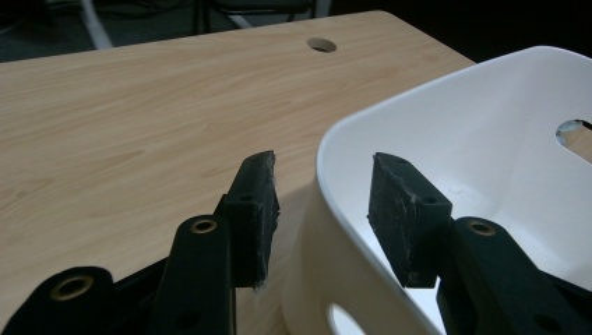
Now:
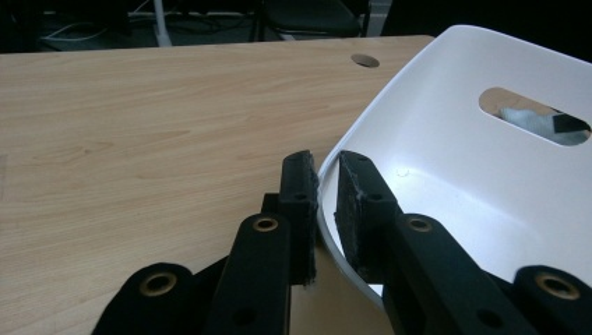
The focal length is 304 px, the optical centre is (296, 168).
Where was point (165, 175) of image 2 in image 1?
[123, 208]
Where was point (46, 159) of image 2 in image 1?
out of view
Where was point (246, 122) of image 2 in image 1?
[205, 131]
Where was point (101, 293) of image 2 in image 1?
out of view
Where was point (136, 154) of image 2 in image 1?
[83, 188]
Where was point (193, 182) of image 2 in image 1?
[156, 212]
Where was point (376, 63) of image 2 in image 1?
[333, 47]
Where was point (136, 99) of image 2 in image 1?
[73, 120]
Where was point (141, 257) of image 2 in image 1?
hidden
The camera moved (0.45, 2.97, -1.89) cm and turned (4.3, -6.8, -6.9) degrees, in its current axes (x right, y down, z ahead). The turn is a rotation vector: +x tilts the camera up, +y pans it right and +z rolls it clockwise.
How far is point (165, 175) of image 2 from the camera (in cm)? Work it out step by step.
In image 1: (123, 208)
Lens distortion: small
Corrected for the turn = (123, 208) rotated by (-4.3, 6.8, 6.9) degrees = (162, 210)
Shift in y = 210 − 175 = 35 px
Pixels from centre = 210 − 168 = 42 px
Depth = (focal length × move down − pixels from centre × move ahead) ÷ shift = (304 × 2.97 − 42 × (-1.89)) ÷ 35 = (902.88 − (-79.38)) ÷ 35 = 982.26 ÷ 35 = 28.1 cm
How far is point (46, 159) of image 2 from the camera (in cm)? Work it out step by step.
In image 1: out of view, so can't triangulate
Depth ≈ 26.4 cm
